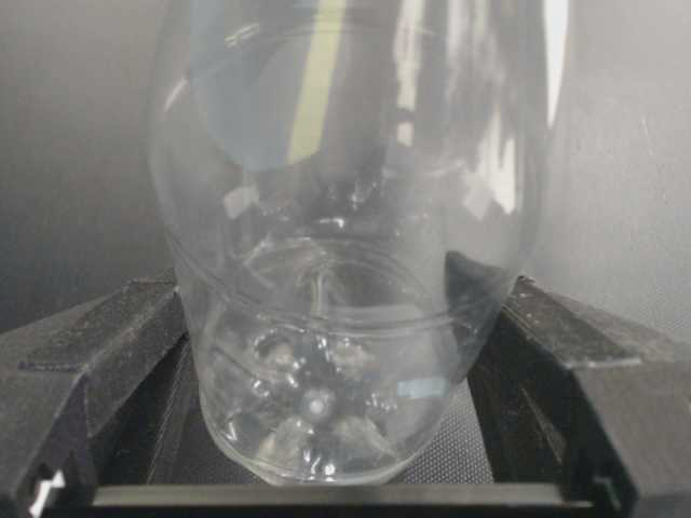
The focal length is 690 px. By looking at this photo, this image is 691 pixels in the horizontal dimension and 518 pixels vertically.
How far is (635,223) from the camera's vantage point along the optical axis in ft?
0.64

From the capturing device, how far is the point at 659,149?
0.687ft

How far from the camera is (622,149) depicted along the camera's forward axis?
0.21m

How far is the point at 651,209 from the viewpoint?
0.652ft

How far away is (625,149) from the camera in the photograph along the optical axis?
20.8cm

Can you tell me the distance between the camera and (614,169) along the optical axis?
20.4cm

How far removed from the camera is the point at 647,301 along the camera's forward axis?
185mm

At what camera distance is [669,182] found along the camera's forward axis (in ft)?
0.67
